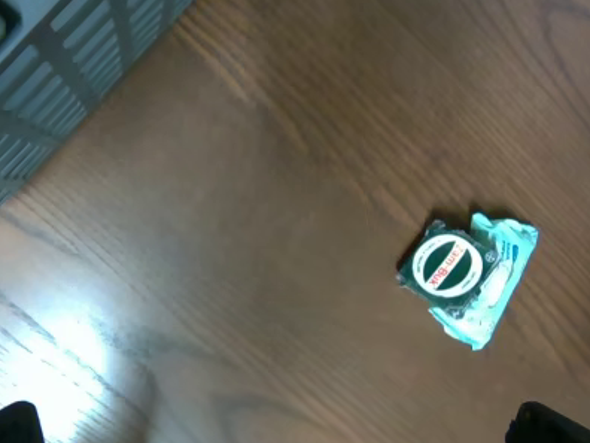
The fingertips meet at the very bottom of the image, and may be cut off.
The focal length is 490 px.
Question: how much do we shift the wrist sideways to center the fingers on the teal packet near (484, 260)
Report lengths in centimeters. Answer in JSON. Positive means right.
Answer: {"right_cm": 18.3}

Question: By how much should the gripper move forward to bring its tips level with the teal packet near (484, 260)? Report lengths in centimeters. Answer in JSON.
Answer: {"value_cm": 30.2}

